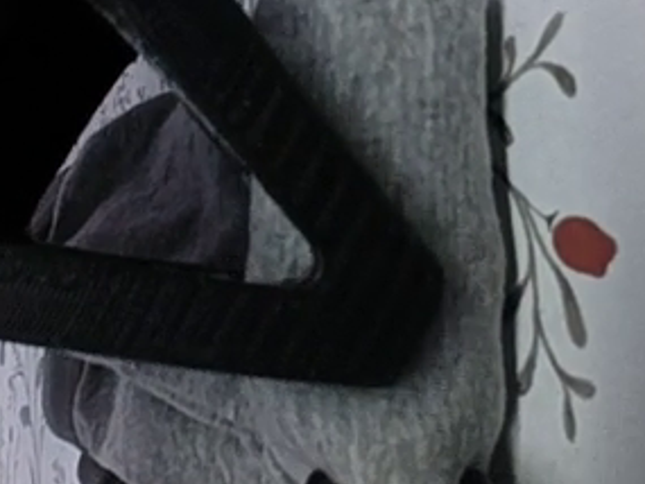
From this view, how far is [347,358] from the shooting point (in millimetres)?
84

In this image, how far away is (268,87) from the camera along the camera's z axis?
78 mm

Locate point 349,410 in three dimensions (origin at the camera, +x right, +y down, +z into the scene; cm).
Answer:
(0.3, 2.1, 9.7)

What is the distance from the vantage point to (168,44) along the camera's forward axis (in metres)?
0.075

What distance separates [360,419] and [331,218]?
0.029m

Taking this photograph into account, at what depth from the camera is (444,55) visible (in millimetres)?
104

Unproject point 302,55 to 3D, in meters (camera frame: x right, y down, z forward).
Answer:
(-0.003, -0.027, 0.111)

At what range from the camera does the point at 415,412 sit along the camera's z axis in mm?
95

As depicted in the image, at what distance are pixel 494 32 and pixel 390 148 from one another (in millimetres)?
28

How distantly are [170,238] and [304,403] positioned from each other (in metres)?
0.047

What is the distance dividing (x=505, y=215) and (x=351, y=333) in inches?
1.43

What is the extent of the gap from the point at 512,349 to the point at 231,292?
45 millimetres

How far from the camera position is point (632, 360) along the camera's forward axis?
8.8cm

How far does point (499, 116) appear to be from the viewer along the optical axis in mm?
110

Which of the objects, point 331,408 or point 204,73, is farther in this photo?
point 331,408

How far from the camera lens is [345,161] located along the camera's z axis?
81mm

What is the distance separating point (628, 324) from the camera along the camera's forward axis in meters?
0.089

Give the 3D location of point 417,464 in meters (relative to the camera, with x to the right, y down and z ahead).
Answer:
(0.011, 0.027, 0.091)
